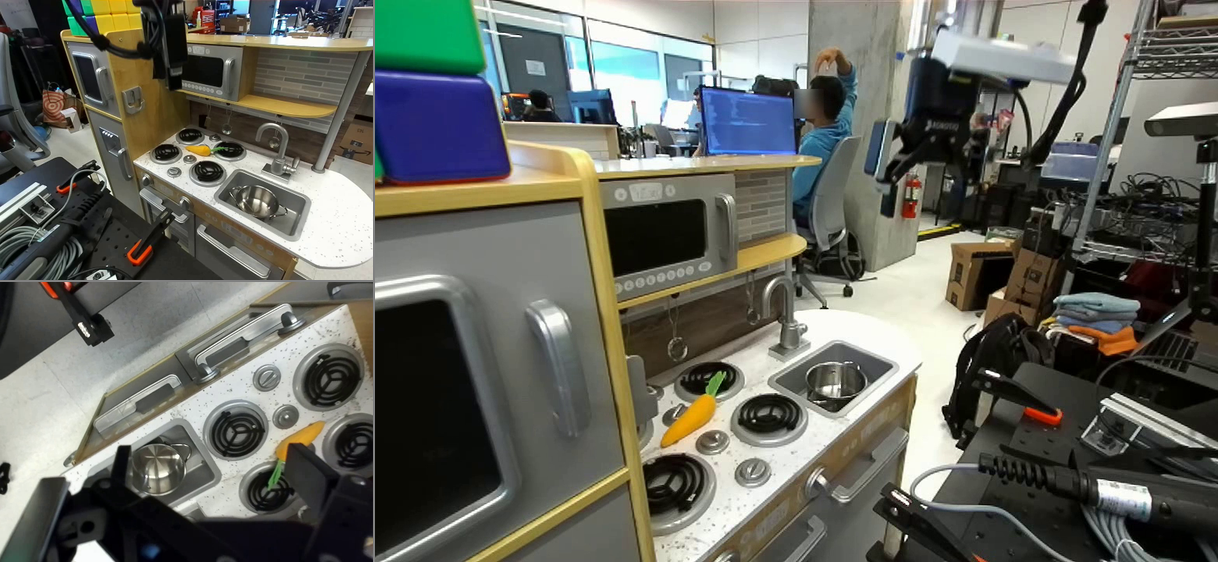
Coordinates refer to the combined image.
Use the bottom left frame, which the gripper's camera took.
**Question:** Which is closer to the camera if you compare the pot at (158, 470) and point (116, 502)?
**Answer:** Point (116, 502)

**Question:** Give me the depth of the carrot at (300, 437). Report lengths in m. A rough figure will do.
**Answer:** 0.63 m

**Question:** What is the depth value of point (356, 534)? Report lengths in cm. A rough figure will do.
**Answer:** 8 cm

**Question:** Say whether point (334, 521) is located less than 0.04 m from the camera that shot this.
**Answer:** Nope

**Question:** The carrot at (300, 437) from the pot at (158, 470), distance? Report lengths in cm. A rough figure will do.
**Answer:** 32 cm

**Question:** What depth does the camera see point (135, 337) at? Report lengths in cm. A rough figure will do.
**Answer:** 106 cm

